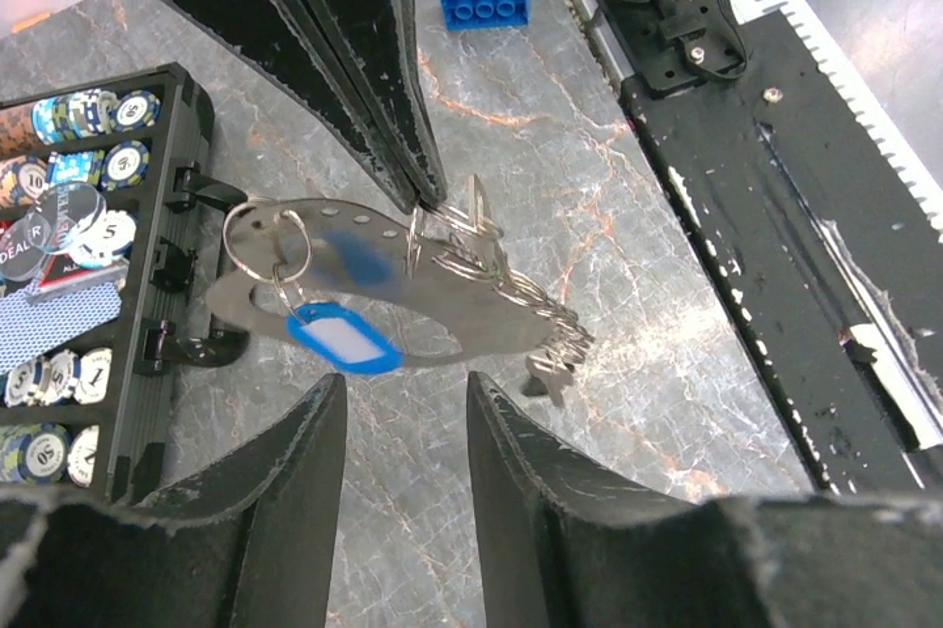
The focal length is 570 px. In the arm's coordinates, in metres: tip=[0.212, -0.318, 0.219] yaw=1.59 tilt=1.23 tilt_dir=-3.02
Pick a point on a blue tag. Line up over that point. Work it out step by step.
Blue tag: at (332, 330)
Where the gripper would land: (507, 456)
Error right in the image: about -0.022 m
Error up in the image: about 0.017 m
Image right, in the arm's axes = (cos(yaw), sin(yaw)) = (cos(1.59), sin(1.59)) = (-0.019, 1.000)
Image up, in the arm's axes = (-sin(yaw), cos(yaw)) = (-1.000, -0.019)
Move = error right * image right + error up * image up = -0.022 * (-0.019, 1.000) + 0.017 * (-1.000, -0.019) = (-0.017, -0.022) m
Target = tip + move = (0.212, -0.318) + (-0.017, -0.022) = (0.195, -0.340) m
Length of the move = sqrt((-0.017)^2 + (-0.022)^2) = 0.028 m
Lined up before the move (within 0.02 m)? 0.028 >= 0.02, so no
